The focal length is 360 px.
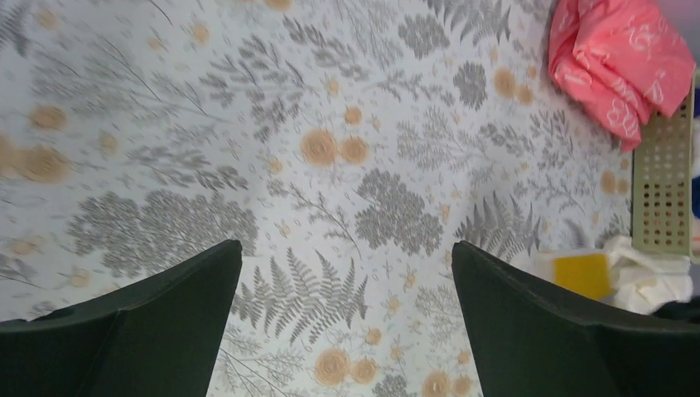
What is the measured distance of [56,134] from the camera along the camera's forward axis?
0.29 meters

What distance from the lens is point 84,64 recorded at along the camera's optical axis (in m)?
0.30

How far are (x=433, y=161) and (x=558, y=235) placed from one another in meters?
0.25

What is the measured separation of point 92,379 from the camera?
0.215 feet

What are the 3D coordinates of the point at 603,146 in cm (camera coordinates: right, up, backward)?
(41.5, 8.6, -57.8)

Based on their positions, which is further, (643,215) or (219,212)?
(643,215)

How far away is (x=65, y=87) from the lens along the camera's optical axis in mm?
297

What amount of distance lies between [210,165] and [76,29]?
0.500 feet

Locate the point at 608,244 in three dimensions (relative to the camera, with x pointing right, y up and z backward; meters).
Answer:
(0.417, -0.074, -0.568)

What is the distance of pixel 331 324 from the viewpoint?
0.39 meters

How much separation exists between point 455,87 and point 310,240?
10.59 inches

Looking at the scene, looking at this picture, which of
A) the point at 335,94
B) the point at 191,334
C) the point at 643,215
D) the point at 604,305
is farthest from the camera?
the point at 643,215

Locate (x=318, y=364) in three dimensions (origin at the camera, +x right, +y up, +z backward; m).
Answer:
(-0.033, -0.178, -0.381)

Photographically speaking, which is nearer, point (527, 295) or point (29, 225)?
point (527, 295)

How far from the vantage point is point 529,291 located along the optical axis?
0.09 m

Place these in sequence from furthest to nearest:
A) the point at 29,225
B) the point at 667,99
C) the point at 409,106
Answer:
the point at 667,99 → the point at 409,106 → the point at 29,225

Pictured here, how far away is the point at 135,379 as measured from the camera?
78 millimetres

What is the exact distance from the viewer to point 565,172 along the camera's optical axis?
0.54m

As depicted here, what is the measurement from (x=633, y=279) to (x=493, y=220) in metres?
0.28

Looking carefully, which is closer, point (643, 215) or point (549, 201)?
point (549, 201)

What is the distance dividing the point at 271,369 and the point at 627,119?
595mm

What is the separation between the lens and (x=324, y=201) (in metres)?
0.39

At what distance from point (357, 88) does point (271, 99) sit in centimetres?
9.9
